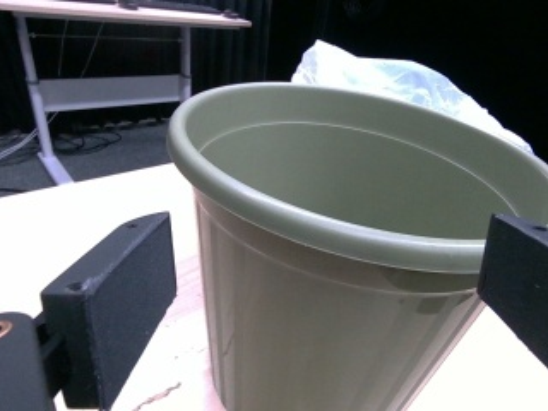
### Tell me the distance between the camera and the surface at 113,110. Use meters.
about 2.479 m

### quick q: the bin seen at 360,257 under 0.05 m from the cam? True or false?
false

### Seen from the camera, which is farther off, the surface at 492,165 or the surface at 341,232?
the surface at 492,165

